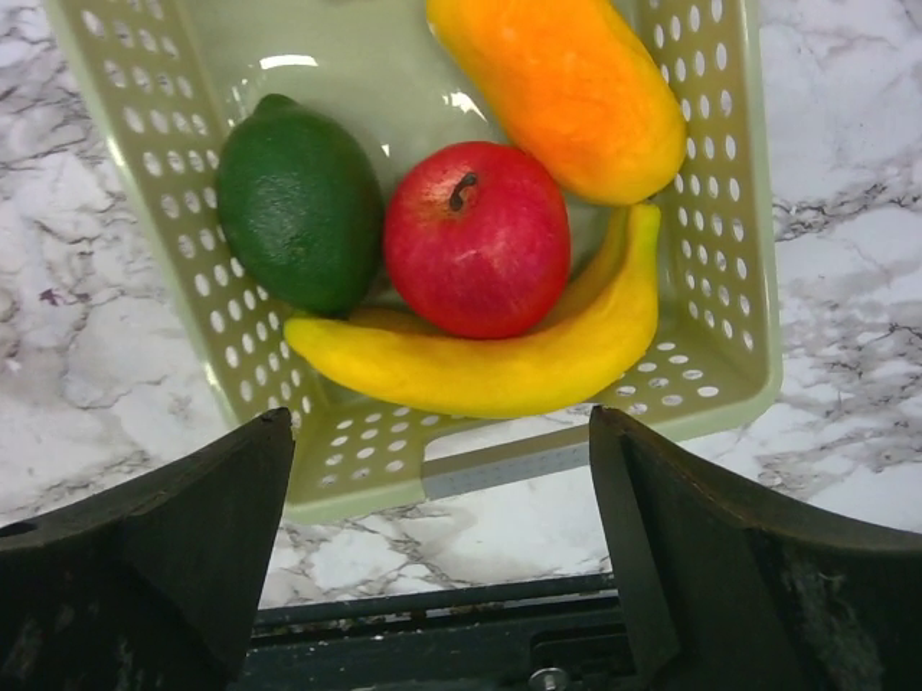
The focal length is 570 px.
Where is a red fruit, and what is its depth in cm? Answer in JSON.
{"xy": [476, 223], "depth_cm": 20.1}
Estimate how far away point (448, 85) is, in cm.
25.0
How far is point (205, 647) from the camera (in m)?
0.10
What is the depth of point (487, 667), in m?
0.37
